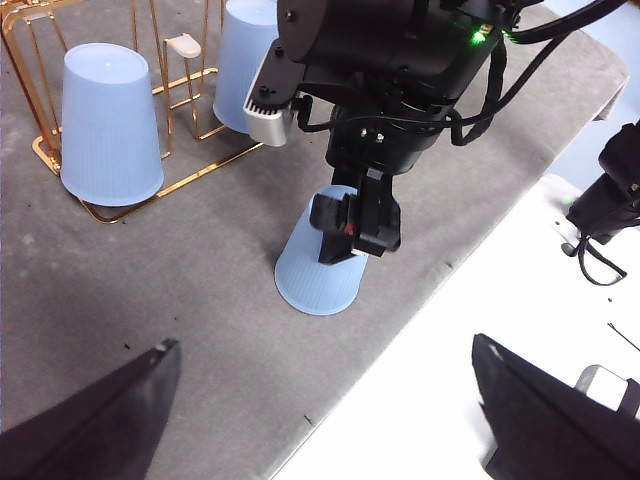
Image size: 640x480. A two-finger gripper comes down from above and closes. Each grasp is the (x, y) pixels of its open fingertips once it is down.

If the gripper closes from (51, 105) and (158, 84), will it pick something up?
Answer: Yes

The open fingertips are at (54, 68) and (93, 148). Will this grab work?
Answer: No

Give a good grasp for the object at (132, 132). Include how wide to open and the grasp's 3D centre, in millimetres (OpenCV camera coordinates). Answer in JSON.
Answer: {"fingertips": [[58, 87], [158, 115]], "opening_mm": 76, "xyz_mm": [-166, -105, 346]}

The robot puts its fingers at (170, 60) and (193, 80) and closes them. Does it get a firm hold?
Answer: No

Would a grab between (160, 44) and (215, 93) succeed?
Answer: Yes

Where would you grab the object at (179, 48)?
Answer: [[160, 71], [190, 59]]

